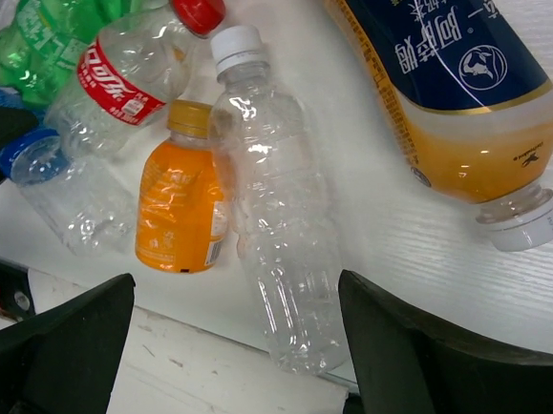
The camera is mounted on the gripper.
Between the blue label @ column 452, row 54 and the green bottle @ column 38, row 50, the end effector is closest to the blue label.
